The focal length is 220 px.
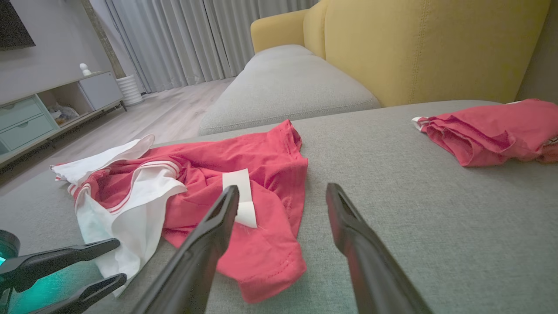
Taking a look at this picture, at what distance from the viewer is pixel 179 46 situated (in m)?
3.183

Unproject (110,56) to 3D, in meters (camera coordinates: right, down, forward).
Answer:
(-2.137, -1.499, 2.645)

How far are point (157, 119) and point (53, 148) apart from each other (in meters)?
0.976

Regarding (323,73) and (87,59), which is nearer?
(323,73)

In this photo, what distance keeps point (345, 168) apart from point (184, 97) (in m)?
2.936

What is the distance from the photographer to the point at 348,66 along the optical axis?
3.039 ft

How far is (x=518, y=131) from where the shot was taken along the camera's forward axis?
20.4cm

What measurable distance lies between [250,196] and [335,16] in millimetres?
1237

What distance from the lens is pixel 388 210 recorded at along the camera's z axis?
197mm

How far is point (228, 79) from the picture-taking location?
3.327 meters

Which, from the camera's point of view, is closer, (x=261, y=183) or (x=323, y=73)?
(x=261, y=183)

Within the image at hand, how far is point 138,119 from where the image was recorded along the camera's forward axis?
2227 millimetres

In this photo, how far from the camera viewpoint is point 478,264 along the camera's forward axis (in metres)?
0.151

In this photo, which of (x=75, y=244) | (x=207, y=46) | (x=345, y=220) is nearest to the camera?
(x=345, y=220)

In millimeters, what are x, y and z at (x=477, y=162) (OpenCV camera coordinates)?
(205, -13, 218)

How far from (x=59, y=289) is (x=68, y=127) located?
100.94 inches

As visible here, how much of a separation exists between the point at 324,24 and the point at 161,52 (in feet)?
9.655

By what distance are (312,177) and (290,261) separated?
0.120 metres

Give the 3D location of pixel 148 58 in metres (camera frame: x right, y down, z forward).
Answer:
(-2.014, -1.783, 3.248)

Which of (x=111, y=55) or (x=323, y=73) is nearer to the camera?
(x=323, y=73)

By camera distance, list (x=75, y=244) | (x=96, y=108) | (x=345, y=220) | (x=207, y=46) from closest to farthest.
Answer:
(x=345, y=220) → (x=75, y=244) → (x=96, y=108) → (x=207, y=46)

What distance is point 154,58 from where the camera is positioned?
3.252 meters

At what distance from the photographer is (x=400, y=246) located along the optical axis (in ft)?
0.556
